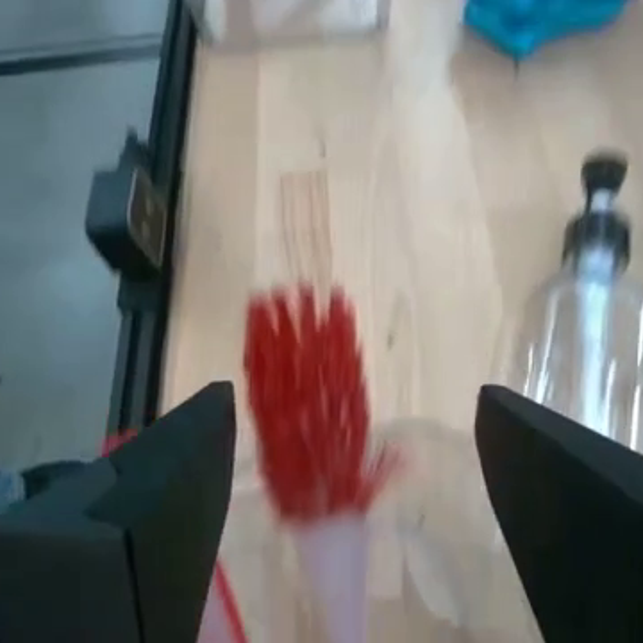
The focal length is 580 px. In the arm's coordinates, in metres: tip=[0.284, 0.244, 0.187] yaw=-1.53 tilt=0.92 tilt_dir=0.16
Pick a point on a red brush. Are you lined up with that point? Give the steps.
Red brush: pixel (308, 402)
Where the gripper would land if lowered vertically: (392, 567)
Gap right in the image: about -0.014 m
Gap up in the image: about 0.017 m
Image right, in the arm's axes = (cos(yaw), sin(yaw)) = (cos(-1.53), sin(-1.53)) = (0.041, -0.999)
Image up, in the arm's axes = (-sin(yaw), cos(yaw)) = (0.999, 0.041)
Move = gap right * image right + gap up * image up = -0.014 * (0.041, -0.999) + 0.017 * (0.999, 0.041) = (0.016, 0.015) m
Target = tip + move = (0.284, 0.244) + (0.016, 0.015) = (0.300, 0.259) m
Distance to move = sqrt(0.016^2 + 0.015^2) = 0.022 m
Lined up (within 0.02 m)? 0.022 >= 0.02, so no
